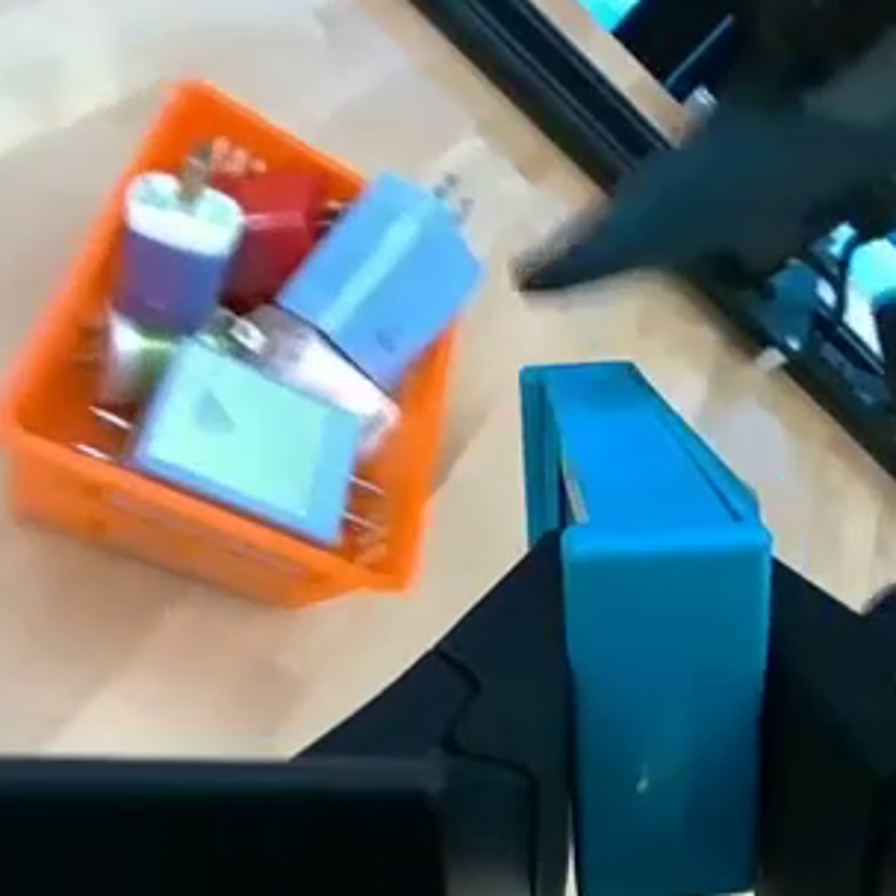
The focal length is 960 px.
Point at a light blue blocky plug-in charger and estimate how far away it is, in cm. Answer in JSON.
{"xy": [632, 487], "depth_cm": 8.9}
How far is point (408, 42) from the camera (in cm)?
51.9
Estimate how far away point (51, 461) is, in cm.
22.0
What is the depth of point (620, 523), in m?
0.08
